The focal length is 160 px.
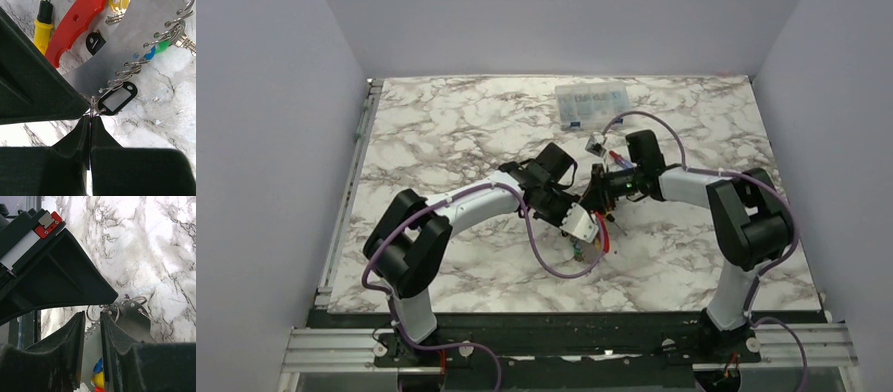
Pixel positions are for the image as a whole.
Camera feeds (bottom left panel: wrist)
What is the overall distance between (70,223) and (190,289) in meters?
0.287

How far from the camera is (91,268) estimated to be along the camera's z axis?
0.141 meters

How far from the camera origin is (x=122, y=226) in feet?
0.807

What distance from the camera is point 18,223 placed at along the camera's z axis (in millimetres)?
96

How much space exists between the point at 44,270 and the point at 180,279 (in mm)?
140

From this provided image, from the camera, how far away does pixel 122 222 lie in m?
0.248

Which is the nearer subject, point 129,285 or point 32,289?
point 32,289

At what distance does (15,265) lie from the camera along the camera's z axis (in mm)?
98

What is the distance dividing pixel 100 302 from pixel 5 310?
0.078m

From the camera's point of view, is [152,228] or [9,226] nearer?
[9,226]

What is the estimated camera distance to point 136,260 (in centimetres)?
21.6

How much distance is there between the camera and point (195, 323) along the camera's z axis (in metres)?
0.154

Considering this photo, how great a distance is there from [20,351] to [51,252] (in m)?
0.092

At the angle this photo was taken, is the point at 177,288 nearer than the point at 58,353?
No

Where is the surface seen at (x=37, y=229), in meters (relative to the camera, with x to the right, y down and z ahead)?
(-0.039, -0.041, 0.102)

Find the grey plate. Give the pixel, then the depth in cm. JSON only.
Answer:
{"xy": [134, 318], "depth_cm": 16.8}

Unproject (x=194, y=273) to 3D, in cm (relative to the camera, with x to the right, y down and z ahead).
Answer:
(10.0, -2.2, 16.5)

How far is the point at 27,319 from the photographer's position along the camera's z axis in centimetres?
38.3
